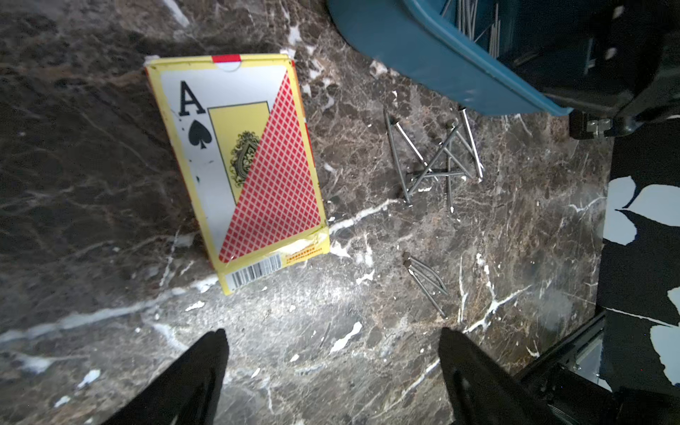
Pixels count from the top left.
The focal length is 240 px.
<question>Does the end effector need a leftward or rightward shift to align with the yellow cardboard playing-card box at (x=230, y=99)?</question>
<answer>left</answer>
<question>How far does the TCP still need to travel forward to reach the level of the yellow cardboard playing-card box? No need to be exact.</question>
<answer>around 6 cm</answer>
